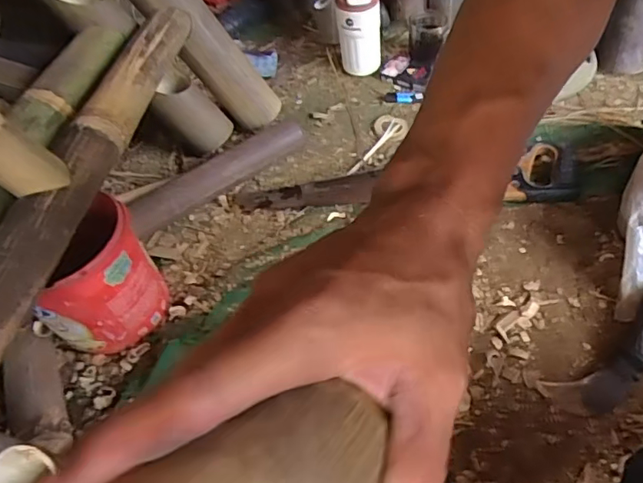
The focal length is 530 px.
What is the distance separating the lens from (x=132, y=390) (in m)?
0.613

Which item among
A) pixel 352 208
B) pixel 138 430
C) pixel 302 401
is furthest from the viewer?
pixel 352 208

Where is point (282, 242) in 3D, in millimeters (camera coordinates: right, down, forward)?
(-52, 1, 748)

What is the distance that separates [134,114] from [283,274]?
20.40 inches

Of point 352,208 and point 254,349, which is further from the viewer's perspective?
point 352,208

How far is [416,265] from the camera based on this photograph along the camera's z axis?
0.192 m

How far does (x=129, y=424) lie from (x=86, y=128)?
0.517 meters

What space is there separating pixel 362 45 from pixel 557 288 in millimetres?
552

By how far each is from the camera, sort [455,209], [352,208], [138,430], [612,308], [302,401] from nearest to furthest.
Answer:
[138,430] → [302,401] → [455,209] → [612,308] → [352,208]

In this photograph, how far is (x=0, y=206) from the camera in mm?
560

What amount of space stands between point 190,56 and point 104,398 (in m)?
0.476

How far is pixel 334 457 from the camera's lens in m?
0.160

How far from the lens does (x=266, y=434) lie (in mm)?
155

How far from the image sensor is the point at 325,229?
0.764 metres

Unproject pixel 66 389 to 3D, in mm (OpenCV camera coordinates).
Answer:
(-285, 166, 644)

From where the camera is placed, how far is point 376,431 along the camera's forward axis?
17.9 centimetres

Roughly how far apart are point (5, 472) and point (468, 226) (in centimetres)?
49.1

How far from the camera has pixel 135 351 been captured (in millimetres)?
660

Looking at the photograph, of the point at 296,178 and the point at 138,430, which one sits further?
the point at 296,178

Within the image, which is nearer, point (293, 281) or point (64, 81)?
point (293, 281)

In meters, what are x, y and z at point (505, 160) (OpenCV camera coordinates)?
(0.079, -0.035, 0.218)

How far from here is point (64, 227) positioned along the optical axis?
0.537m

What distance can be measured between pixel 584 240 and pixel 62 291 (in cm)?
65.2
